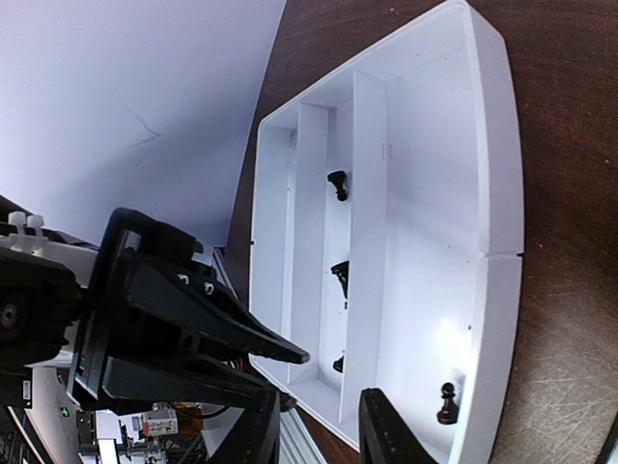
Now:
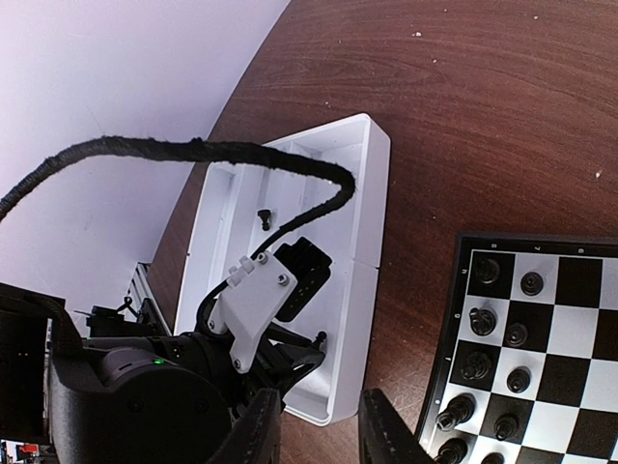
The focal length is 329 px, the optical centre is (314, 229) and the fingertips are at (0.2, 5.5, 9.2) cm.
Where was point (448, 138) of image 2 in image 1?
[598, 22]
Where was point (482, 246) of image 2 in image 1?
out of view
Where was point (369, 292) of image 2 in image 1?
[510, 298]
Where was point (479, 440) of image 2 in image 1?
out of view
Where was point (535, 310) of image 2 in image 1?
out of view
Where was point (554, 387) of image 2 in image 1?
out of view
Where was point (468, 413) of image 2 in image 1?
out of view
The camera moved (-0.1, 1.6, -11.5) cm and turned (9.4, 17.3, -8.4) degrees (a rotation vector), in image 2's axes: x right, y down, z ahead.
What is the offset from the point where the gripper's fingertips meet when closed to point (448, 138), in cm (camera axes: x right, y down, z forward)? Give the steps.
Match in image 1: (598, 22)
Lens distortion: too large to triangulate
Depth by eye ≈ 26.8 cm
Right of the camera ≈ 12.0 cm
Down from the camera ≈ -8.1 cm
Offset = (right, down, depth) - fingertips = (12.0, -8.1, 26.8) - (0.2, 5.5, 9.2) = (11.8, -13.6, 17.6) cm
Between the fingers? no
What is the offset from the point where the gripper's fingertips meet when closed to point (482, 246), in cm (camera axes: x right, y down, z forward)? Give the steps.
Match in image 1: out of view, so can't triangulate
Depth by eye ≈ 21.1 cm
Right of the camera ≈ 11.9 cm
Down from the camera ≈ 1.2 cm
Offset = (right, down, depth) - fingertips = (11.9, 1.2, 21.1) - (0.2, 5.5, 9.2) = (11.7, -4.3, 11.9) cm
Between the fingers? no
